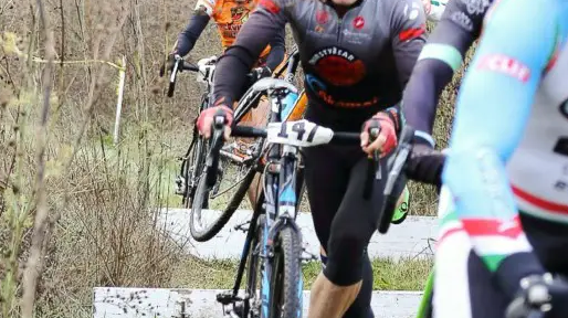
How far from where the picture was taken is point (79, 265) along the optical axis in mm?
14405

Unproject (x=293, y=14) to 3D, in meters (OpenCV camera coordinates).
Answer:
(0.04, -0.64, 10.73)

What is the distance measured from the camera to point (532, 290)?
4454 millimetres

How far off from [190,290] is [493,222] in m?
8.72

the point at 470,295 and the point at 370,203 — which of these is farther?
the point at 370,203

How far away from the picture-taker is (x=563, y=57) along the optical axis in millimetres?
5473

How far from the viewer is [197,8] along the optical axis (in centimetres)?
2078

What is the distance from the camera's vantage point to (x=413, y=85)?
807cm

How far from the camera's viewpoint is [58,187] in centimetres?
1450

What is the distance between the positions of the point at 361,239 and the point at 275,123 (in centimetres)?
60

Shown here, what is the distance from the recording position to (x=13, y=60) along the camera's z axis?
14737 mm

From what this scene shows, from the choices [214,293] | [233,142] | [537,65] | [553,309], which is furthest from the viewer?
[233,142]

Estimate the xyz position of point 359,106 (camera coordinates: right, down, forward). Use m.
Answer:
(0.34, -0.24, 10.89)

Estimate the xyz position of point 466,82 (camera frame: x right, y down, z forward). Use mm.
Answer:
(412, -173, 5424)

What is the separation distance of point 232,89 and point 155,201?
507 centimetres

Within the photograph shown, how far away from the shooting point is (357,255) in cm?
1005

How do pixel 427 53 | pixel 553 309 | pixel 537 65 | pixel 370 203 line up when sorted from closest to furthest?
pixel 553 309 → pixel 537 65 → pixel 427 53 → pixel 370 203

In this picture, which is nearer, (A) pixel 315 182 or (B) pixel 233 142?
(A) pixel 315 182

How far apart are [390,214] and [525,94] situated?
157 cm

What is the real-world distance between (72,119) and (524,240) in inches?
505

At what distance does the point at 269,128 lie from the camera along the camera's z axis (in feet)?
32.2

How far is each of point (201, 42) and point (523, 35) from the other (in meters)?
23.8

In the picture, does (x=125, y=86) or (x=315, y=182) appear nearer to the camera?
(x=315, y=182)
